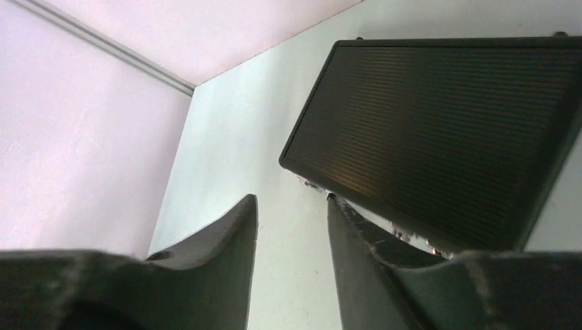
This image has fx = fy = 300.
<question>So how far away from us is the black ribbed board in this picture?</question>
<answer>26.7 centimetres</answer>
